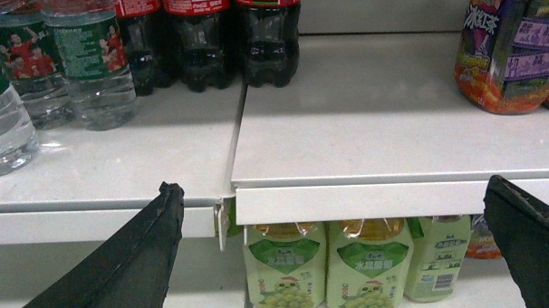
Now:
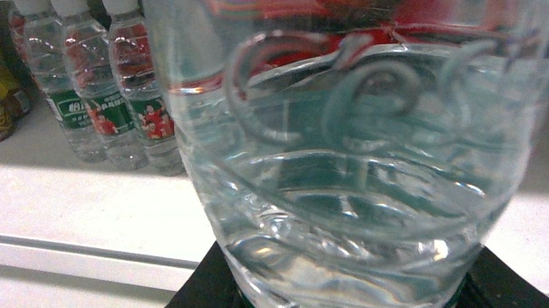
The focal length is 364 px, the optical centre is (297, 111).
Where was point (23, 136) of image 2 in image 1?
out of view
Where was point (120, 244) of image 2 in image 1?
out of view
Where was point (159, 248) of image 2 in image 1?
[32, 196]
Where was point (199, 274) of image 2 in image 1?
on the gripper
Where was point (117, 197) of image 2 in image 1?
out of view
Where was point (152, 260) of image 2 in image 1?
[22, 211]
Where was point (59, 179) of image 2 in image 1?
out of view
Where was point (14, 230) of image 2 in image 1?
out of view
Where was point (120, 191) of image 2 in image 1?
out of view
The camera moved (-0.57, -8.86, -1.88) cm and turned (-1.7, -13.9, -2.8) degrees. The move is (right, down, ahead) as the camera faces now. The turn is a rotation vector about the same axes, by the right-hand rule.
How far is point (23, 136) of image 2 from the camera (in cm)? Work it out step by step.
Same point in image 1: out of view, so can't triangulate
Estimated depth ≈ 57.4 cm
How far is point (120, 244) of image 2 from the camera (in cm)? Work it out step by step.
Same point in image 1: out of view, so can't triangulate
Estimated depth ≈ 38.3 cm
